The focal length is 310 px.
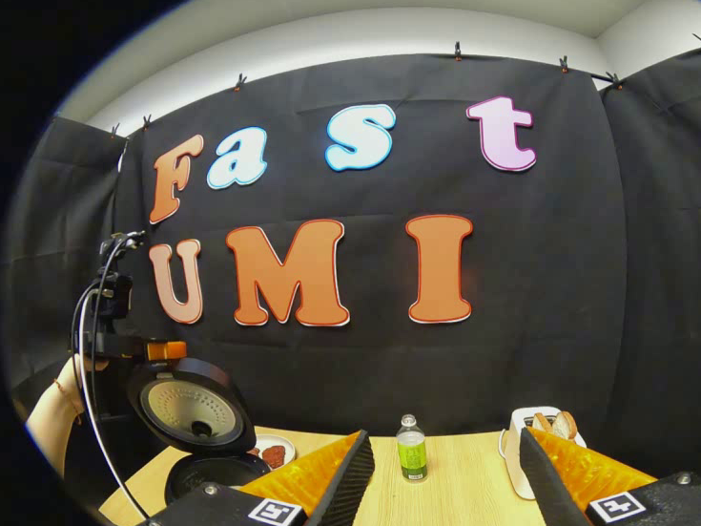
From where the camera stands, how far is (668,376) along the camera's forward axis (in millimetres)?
380

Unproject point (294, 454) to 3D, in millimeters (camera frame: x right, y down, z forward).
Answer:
(-197, 562, 663)

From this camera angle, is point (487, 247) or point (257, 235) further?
point (257, 235)

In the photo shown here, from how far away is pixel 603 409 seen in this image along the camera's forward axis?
0.61m

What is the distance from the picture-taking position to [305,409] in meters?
0.85

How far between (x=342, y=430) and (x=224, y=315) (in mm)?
550

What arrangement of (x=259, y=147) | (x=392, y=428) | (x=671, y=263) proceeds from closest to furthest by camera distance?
(x=671, y=263) → (x=392, y=428) → (x=259, y=147)

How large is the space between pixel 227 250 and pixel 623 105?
4.539ft

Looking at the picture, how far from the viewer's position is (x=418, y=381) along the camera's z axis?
2.526 ft

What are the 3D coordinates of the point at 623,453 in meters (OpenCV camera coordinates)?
(0.743, 0.629, 0.432)

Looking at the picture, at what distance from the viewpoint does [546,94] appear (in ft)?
2.22

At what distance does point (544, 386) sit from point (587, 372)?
151 millimetres

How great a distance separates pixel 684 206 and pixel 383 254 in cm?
82.2

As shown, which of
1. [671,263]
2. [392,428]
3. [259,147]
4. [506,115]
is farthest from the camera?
[259,147]

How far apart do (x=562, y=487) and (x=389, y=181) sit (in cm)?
79.9

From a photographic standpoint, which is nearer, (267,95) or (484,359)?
(484,359)

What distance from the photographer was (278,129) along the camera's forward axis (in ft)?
2.83

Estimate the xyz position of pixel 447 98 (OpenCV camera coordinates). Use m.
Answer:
(0.237, -0.561, 0.748)

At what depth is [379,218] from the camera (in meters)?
0.79

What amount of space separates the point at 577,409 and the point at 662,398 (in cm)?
31.3

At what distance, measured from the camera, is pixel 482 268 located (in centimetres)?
72.9

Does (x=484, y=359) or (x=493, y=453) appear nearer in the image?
(x=493, y=453)

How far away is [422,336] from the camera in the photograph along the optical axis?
766 mm
